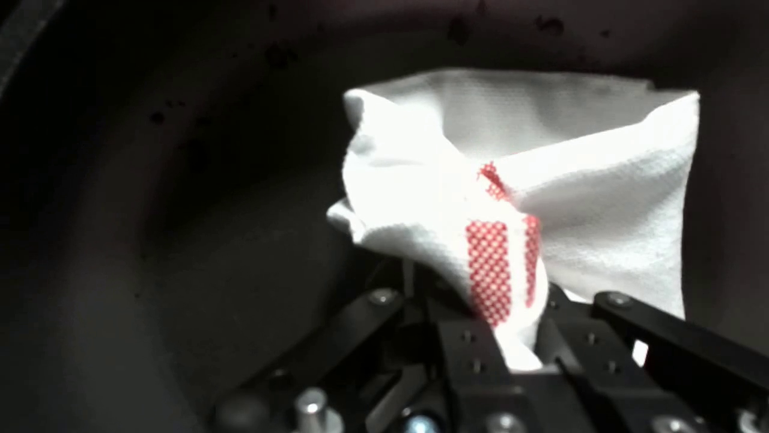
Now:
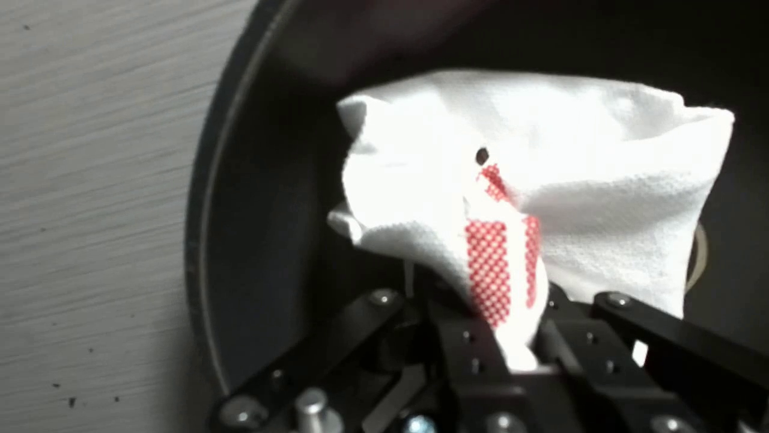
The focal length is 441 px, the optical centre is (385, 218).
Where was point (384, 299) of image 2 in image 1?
on the gripper
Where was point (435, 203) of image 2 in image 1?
moved
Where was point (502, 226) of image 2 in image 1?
moved
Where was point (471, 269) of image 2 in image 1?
moved
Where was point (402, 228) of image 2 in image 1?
moved
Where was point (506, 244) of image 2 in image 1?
moved
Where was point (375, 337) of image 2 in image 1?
on the gripper
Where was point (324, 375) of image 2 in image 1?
on the gripper
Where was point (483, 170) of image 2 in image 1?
moved
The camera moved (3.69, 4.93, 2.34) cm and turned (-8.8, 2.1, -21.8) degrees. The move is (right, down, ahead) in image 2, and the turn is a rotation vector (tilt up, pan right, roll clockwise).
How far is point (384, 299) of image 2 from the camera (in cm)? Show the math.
Same point in image 1: it moves with the camera, so can't triangulate
Estimated depth ~ 11.8 cm
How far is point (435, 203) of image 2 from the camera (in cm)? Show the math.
Same point in image 1: it moved, so can't triangulate
Estimated depth ~ 12.3 cm
